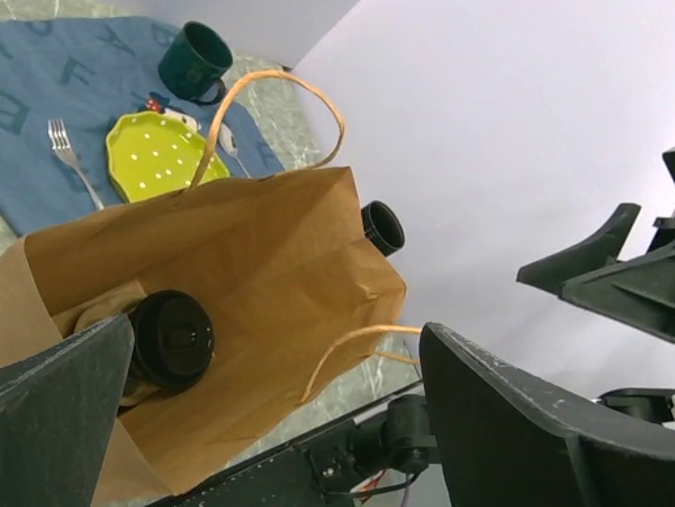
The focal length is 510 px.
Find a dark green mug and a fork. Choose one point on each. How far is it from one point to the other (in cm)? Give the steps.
Dark green mug: at (195, 63), depth ≈ 75.7 cm
Fork: at (62, 147), depth ≈ 60.7 cm
Difference across the image ≈ 20.6 cm
Depth difference = 75.7 − 60.7 = 15.0 cm
Straight-line distance = √(difference across the image² + depth difference²) = √(20.6² + 15.0²) = 25.5 cm
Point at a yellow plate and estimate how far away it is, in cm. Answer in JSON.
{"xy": [155, 151], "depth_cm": 70.5}
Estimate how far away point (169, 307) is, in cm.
45.3
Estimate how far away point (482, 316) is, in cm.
87.9
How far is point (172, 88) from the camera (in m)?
0.794
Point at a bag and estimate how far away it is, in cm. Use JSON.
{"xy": [274, 253], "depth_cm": 44.0}
